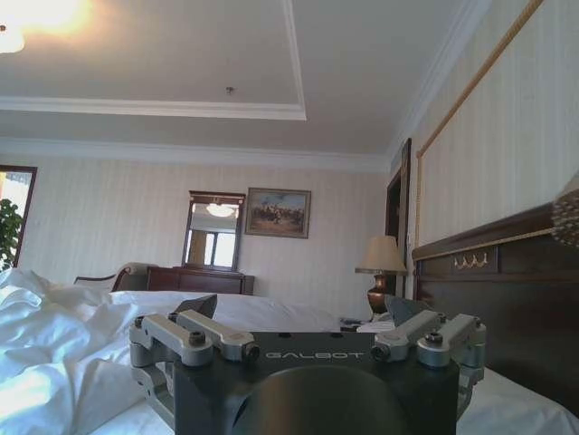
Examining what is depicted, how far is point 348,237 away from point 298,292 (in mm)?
868

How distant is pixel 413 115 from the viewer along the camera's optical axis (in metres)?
3.006

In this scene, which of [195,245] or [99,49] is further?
[195,245]

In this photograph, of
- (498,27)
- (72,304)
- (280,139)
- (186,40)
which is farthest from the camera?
(280,139)

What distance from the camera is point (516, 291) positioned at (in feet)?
3.704

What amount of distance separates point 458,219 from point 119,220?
4022mm

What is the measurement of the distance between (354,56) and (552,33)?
1490mm

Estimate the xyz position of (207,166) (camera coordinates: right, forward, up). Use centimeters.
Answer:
(-99.1, 448.8, 68.2)

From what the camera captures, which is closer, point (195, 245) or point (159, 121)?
point (159, 121)

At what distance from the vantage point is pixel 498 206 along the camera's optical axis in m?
1.370

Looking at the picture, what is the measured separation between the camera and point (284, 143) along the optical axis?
13.565 ft

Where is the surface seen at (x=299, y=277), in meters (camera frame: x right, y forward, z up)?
(0.164, 4.152, -0.673)

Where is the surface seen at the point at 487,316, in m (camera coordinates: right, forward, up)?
(0.757, 1.323, -0.363)

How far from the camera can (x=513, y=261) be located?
1155 millimetres

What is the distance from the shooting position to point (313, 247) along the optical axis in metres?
4.192

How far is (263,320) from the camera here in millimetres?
1514

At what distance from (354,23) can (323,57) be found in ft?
1.271

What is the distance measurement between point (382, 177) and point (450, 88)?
214.6 centimetres

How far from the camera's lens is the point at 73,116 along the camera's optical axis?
12.630 feet

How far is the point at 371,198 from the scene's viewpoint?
13.828 feet

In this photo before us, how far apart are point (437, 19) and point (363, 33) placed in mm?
433

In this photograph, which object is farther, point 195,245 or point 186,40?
point 195,245

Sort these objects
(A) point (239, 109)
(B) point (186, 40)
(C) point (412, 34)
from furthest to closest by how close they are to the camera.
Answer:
(A) point (239, 109) → (B) point (186, 40) → (C) point (412, 34)
